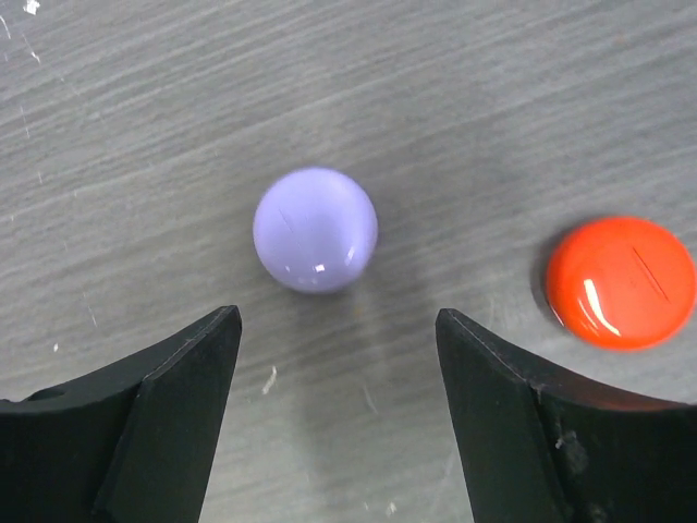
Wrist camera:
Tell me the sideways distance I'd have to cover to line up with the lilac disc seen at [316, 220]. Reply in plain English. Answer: About 0.008 m left, I think.
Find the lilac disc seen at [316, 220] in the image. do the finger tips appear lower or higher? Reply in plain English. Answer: The finger tips are lower in the image.
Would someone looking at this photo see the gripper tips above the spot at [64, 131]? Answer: No.
